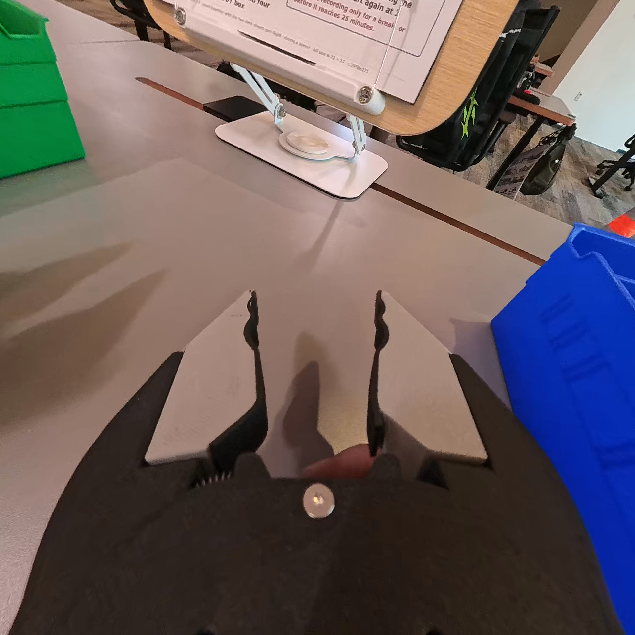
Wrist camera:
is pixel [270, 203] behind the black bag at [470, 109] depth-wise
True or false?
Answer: false
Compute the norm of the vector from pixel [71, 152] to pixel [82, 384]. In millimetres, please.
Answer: 254 mm
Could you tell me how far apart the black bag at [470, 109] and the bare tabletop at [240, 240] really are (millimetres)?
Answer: 1666 mm
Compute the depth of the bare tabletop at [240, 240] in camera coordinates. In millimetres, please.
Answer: 254 mm
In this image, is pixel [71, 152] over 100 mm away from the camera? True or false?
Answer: true
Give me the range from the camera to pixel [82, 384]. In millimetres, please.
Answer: 154 mm
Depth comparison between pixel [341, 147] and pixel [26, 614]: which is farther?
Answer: pixel [341, 147]
